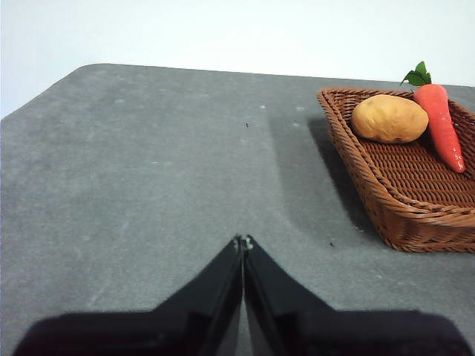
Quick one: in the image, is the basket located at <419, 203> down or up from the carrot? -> down
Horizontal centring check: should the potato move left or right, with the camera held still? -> left
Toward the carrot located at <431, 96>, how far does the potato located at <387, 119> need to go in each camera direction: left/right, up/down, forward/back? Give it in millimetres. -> 67 to the right, then 34 up, then 20 forward
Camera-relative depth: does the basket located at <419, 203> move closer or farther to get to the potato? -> farther
